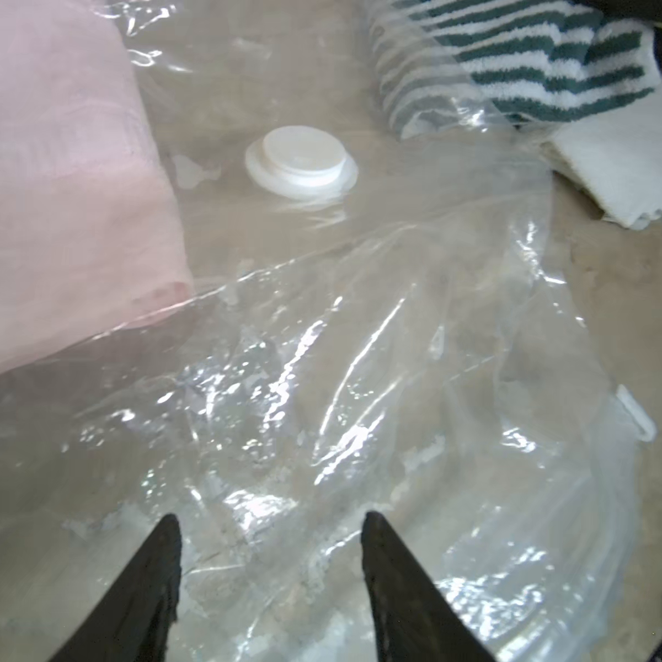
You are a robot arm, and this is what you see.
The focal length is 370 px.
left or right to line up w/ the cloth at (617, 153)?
right
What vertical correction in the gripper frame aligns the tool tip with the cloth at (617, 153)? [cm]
6.8 up
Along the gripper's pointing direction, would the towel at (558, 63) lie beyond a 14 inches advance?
Nope
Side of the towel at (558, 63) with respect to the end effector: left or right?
right
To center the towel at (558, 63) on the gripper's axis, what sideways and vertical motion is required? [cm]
19.4 right; 12.4 up
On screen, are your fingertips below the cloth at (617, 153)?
Yep
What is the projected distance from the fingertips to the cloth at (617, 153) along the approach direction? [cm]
30.0
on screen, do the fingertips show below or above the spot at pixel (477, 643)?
Above
